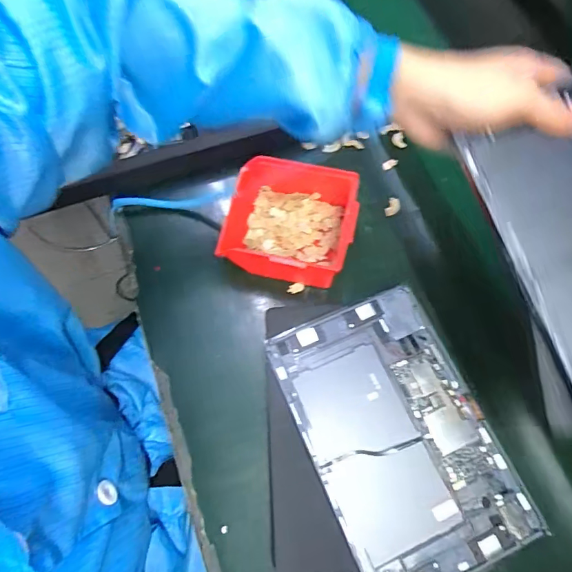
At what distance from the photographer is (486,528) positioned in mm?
380

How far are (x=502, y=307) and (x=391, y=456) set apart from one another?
0.199 meters

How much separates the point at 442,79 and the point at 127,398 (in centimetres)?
48.4

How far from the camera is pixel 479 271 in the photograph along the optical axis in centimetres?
46.1

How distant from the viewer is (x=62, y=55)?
28.2 cm

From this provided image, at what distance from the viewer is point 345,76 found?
0.280m

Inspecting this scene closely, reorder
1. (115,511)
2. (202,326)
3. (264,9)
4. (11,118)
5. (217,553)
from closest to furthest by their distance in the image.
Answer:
(11,118), (264,9), (115,511), (217,553), (202,326)

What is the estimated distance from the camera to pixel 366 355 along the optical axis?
43.6 centimetres

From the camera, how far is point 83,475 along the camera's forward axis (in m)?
0.290

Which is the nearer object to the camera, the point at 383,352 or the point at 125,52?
the point at 125,52

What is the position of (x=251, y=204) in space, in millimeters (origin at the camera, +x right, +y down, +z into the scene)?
(-40, -96, 499)

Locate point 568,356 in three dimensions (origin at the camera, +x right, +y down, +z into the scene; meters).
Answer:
(0.192, 0.048, 0.289)

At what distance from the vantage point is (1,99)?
0.825 feet

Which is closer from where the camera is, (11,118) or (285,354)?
(11,118)

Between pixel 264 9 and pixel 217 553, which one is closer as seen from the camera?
pixel 264 9

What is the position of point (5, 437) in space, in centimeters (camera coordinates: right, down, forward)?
(-15.9, 8.6, 24.0)

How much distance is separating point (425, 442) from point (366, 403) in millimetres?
64

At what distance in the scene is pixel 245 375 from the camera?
451 mm

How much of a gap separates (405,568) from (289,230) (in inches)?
13.90

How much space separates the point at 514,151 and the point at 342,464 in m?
0.304

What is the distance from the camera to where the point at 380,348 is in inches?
17.22

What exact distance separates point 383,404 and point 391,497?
8.2 cm

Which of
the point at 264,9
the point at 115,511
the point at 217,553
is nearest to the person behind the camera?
the point at 264,9
